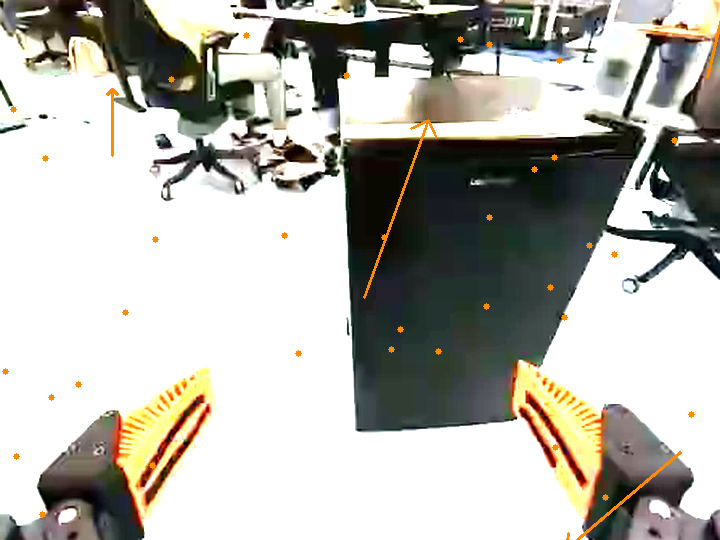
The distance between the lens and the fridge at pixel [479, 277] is 0.72 m.
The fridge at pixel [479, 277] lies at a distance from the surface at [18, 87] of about 6.27 m.
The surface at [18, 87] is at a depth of 4.69 m.
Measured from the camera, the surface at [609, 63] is 3.18 m away.
